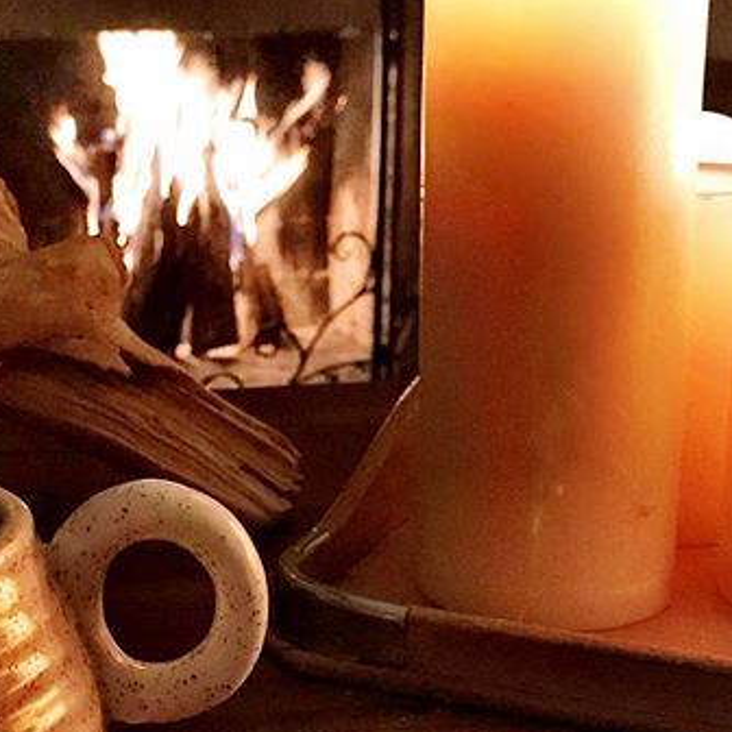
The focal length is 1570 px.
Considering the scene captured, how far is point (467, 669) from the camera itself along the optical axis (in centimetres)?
50

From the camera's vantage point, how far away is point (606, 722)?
1.61 ft

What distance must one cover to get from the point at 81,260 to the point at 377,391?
1.14ft

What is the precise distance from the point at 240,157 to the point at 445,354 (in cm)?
121

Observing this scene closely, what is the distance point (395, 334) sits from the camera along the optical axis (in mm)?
1795

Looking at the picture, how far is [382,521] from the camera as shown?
0.62 meters

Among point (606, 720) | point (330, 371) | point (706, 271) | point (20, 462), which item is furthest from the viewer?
point (330, 371)

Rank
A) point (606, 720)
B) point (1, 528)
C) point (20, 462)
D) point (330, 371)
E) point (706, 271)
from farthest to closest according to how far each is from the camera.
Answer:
point (330, 371), point (20, 462), point (706, 271), point (606, 720), point (1, 528)

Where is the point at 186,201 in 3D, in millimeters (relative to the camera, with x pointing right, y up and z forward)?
(-194, 177, 1707)

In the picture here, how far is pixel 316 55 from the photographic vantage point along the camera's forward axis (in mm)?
1698

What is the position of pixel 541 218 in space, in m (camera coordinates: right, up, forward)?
(0.05, 0.05, 0.50)

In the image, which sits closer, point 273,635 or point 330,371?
point 273,635

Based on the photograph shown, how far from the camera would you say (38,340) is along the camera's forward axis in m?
0.64

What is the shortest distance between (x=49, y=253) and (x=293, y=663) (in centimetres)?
20

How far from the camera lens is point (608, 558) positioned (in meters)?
0.53

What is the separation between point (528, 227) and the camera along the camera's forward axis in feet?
1.65

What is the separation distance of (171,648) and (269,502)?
0.13 m

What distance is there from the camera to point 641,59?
19.5 inches

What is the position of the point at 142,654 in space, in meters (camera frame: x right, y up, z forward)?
(-0.08, -0.10, 0.56)

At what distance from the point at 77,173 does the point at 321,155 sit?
26 cm

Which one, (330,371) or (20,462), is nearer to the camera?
(20,462)

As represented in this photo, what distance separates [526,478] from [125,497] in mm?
190

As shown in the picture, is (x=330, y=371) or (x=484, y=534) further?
(x=330, y=371)
